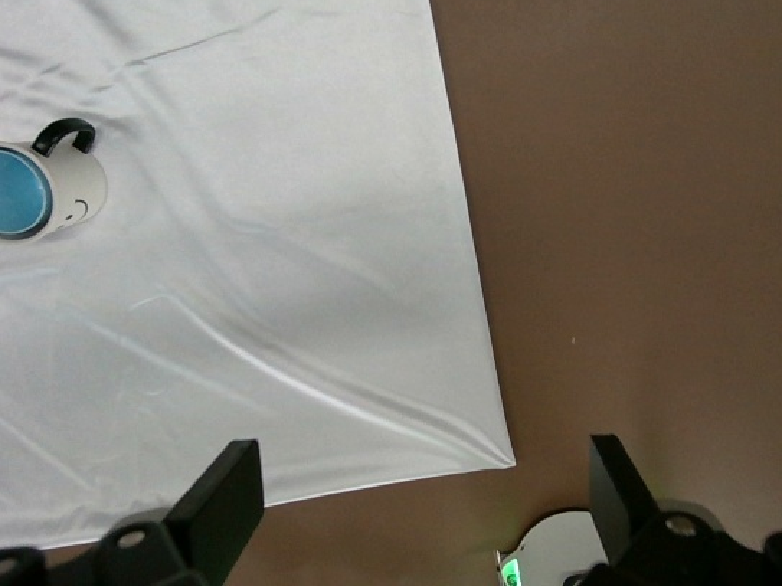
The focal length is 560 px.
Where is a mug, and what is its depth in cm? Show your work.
Location: (52, 186)
Edges: (36, 137), (57, 229)
Apparent span = √((57 - 36)² + (229 - 137)²) = 94 px
Real span ≈ 8.6 cm
Distance from the camera = focal length · real span / apparent span = 560 · 8.6 / 94 = 51.2 cm
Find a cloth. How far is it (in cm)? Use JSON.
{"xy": [270, 284], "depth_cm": 61.6}
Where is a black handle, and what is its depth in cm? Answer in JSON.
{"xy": [46, 140], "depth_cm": 50.4}
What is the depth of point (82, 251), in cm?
60.5
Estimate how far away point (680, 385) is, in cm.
65.4
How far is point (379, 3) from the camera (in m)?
0.542
